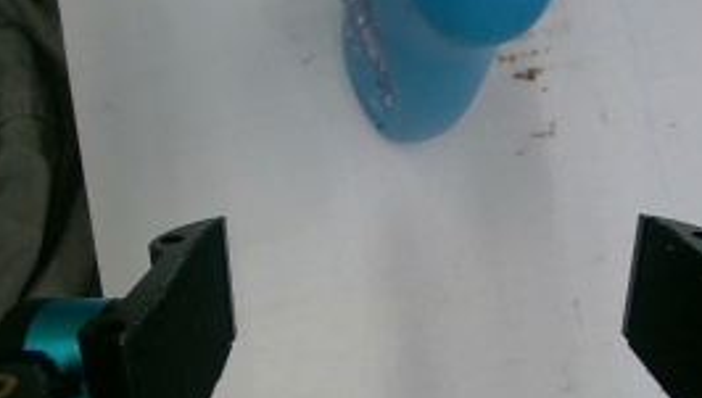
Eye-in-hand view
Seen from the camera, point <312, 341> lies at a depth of 11.3 inches.
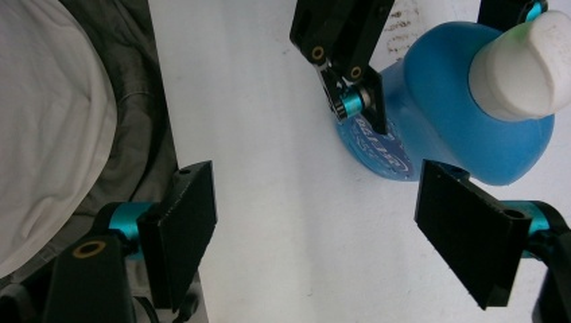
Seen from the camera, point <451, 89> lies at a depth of 5.1 inches.
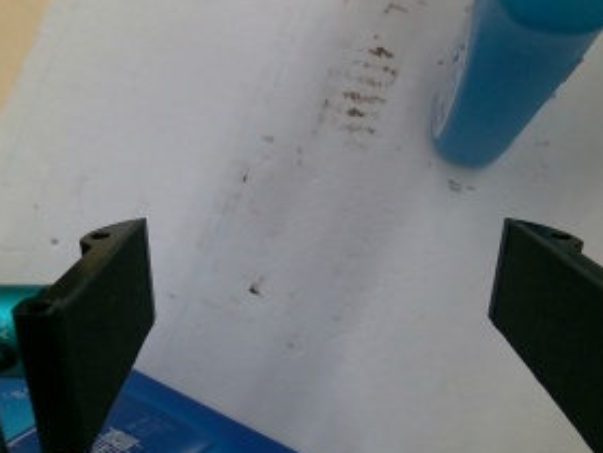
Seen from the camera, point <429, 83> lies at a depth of 12.2 inches.
